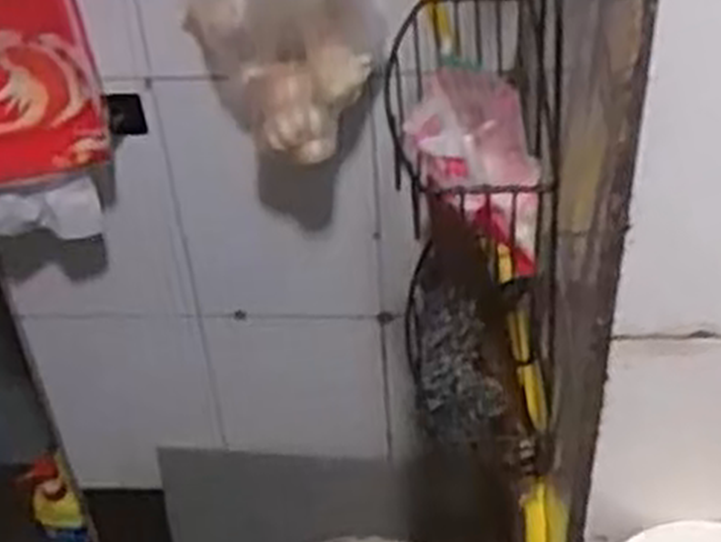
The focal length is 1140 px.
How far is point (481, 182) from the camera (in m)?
0.673
